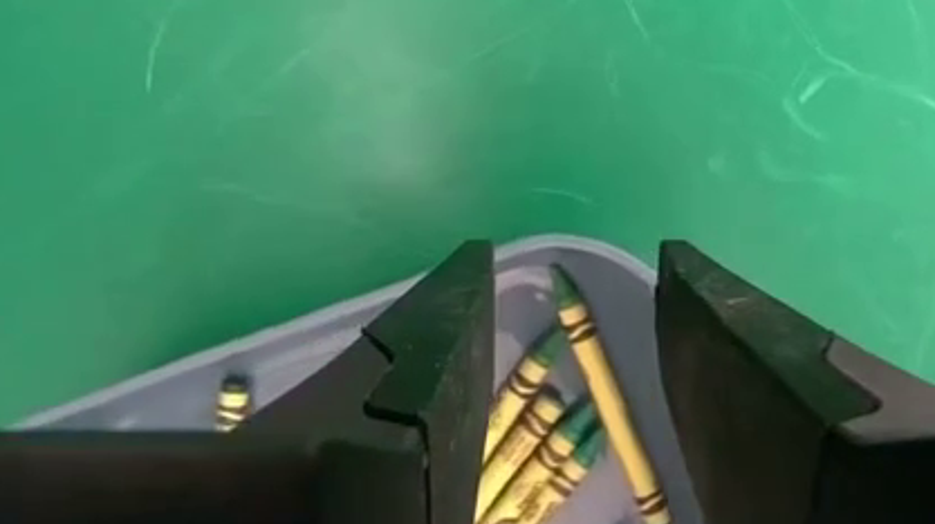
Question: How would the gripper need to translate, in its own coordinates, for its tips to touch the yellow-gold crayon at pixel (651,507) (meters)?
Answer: 0.033 m to the right / 0.134 m down / 0.086 m forward

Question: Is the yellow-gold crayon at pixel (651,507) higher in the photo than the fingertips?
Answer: no

